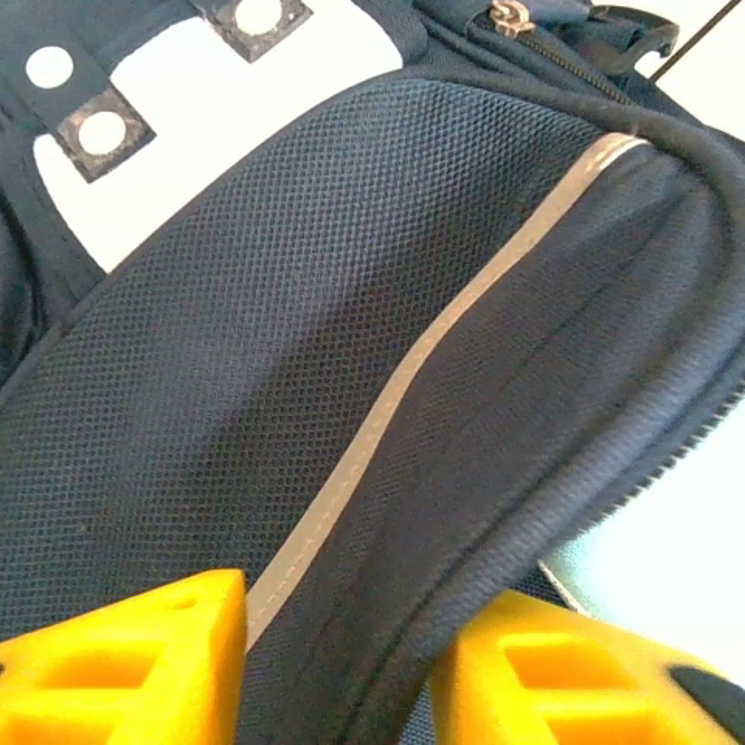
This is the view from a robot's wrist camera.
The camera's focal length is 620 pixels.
The depth at the zipper @ column 540, row 45 is 18.4 cm.
The horizontal and vertical correction to target the zipper @ column 540, row 45 is 6.3 cm right and 8.0 cm up.
